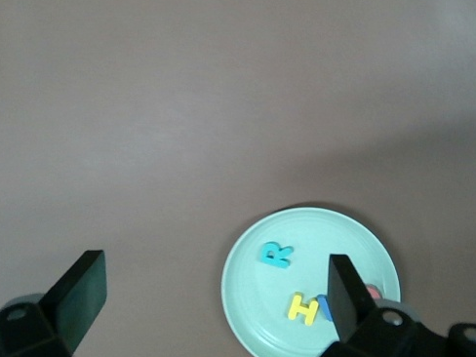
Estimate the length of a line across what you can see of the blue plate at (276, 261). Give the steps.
True size: about 19.6 cm
Opposite edges: (231, 328), (370, 232)
Size in pixels = sqrt((370 - 231)^2 + (328 - 232)^2) = 169 px
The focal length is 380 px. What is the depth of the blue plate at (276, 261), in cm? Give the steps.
Depth = focal length * true size / size in pixels = 380 * 19.6 / 169 = 44.1 cm
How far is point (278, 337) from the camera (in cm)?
45.4
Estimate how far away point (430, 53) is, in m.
0.425
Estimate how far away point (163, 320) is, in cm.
47.6
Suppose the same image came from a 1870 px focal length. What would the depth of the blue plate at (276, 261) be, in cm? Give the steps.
Depth = focal length * true size / size in pixels = 1870 * 19.6 / 169 = 216.9 cm
